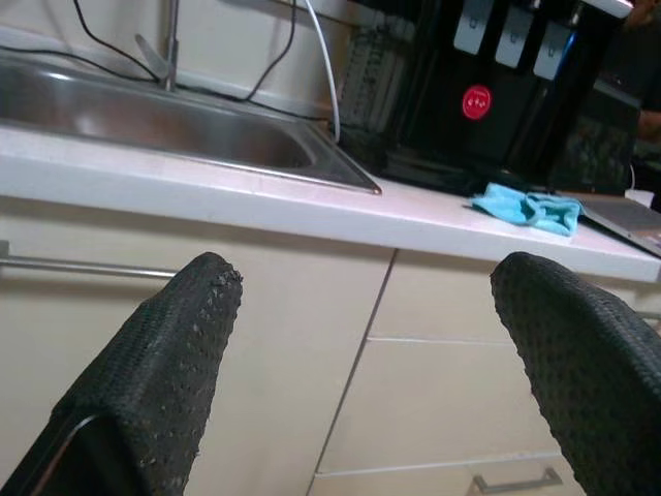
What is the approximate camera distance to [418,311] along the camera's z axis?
1.706ft

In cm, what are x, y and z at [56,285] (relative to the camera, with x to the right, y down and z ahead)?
(-24.6, 3.2, 36.9)

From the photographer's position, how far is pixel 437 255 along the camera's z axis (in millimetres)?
490

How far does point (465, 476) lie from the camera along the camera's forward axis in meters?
0.729

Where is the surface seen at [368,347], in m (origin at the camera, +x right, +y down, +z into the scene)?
(0.044, 0.123, 0.521)

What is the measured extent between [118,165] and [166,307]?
0.330 meters

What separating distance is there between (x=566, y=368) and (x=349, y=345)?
446 mm

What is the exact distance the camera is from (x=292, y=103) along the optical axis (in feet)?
2.843

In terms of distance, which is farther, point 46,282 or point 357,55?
point 357,55

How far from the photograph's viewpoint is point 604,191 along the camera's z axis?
81.3 centimetres

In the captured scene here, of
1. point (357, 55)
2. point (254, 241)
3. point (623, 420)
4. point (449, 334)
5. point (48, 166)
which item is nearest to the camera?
point (623, 420)

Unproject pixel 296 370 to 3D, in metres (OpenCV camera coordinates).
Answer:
(-0.044, 0.147, 0.505)

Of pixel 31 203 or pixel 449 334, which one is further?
pixel 449 334

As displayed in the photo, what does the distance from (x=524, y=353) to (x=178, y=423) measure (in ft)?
0.231

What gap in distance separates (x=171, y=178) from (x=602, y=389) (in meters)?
0.356

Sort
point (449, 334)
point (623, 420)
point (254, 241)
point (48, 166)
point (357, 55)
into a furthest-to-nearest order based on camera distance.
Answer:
point (357, 55) → point (449, 334) → point (254, 241) → point (48, 166) → point (623, 420)

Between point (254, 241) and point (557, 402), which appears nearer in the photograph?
point (557, 402)

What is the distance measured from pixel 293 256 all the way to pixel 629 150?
77.3 cm

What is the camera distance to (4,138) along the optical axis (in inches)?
13.39

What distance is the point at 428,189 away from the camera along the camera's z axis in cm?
59.8

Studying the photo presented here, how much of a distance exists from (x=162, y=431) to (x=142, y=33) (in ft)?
2.836

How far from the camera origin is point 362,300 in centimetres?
48.1

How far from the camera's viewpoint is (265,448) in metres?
0.562
